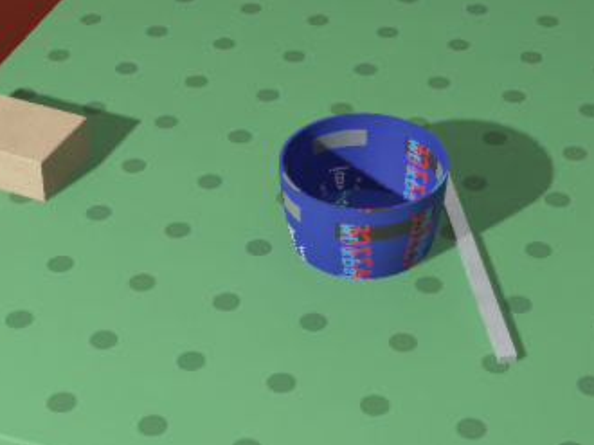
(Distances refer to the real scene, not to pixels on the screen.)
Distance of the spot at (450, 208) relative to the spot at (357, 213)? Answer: 12 centimeters
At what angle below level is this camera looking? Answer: 38 degrees
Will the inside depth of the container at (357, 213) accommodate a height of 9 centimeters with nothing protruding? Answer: no
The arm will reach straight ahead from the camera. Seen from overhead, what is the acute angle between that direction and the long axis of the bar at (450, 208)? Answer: 8 degrees
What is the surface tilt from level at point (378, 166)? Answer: 81 degrees
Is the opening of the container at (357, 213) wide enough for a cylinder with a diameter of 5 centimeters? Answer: yes
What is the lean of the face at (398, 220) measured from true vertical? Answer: 3 degrees
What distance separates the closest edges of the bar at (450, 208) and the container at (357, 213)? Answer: 1 centimeter
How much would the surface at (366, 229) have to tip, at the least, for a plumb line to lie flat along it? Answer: 4 degrees
